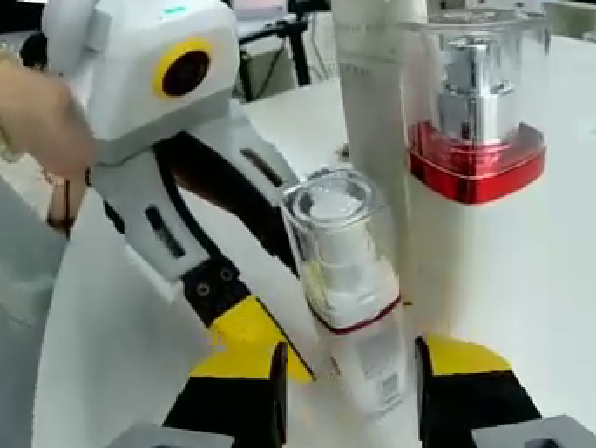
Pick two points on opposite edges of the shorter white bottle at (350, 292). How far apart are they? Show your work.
Real size ~ 3.0 cm
Edge pixels: (308, 303), (398, 280)
Size in pixels = sqrt((398 - 308)**2 + (303 - 280)**2) = 93 px
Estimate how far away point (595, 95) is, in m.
0.469
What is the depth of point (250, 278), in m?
0.258
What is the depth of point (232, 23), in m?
0.135
